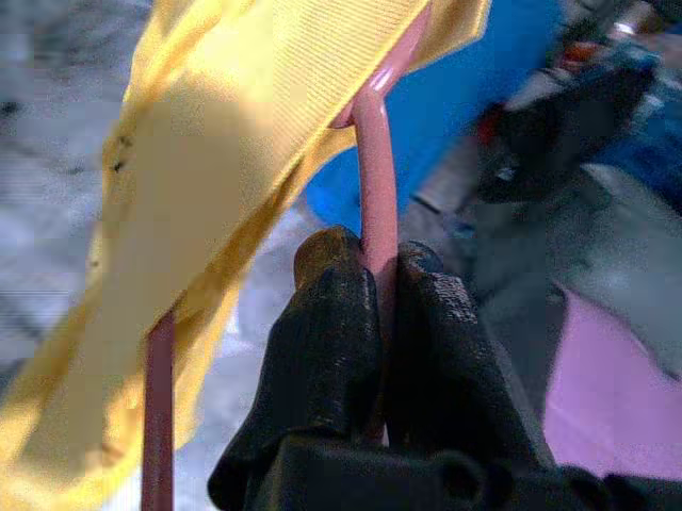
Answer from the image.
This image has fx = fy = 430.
(1) Is it the case that the spot at pixel [438, 276] lies farther from the camera than the spot at pixel [582, 243]? Answer in JSON.
Solution: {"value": false}
(2) Is it the case that the spot at pixel [352, 82] lies farther from the camera than the spot at pixel [45, 209]? Answer in JSON.
Solution: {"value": false}
(3) Is it the case that the spot at pixel [598, 425] lies farther from the camera than the spot at pixel [652, 149]? Answer in JSON.
Solution: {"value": false}
(4) Distance of the spot at pixel [574, 246] from the lens? (in cm) Answer in JSON.
Solution: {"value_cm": 89}
(5) Roughly how far is the spot at pixel [574, 246] from the spot at pixel [45, 209] in the actual scene? (in cm) Answer in JSON.
Solution: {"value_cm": 108}
(6) Determine the distance from the spot at pixel [352, 82] to the spot at pixel [598, 425]. (in cm) Answer in JSON.
Solution: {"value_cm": 75}
(7) Estimate how far the spot at pixel [438, 276] lies from the spot at pixel [582, 243] in the physical scene. (in cm) Answer in JSON.
Solution: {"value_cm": 92}
